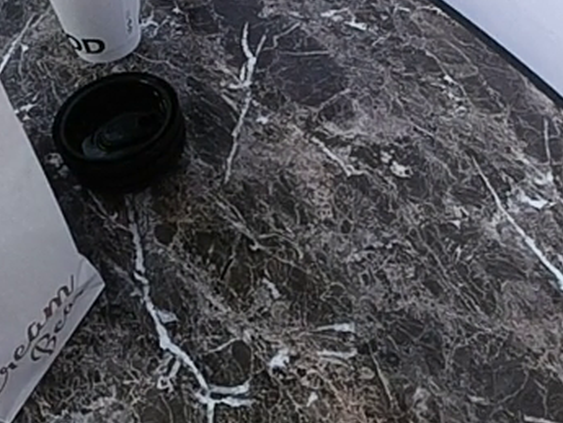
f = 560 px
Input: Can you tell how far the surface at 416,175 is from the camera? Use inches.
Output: That's 15.7 inches.
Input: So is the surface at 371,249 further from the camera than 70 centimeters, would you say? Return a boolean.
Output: false
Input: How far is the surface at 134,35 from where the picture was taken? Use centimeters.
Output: 44.6 centimeters or so.
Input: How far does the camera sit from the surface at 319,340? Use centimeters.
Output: Close to 33.4 centimeters.
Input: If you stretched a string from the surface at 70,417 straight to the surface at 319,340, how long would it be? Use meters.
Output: My estimate is 0.157 meters.
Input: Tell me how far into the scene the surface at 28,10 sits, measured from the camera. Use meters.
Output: I'd estimate 0.490 meters.
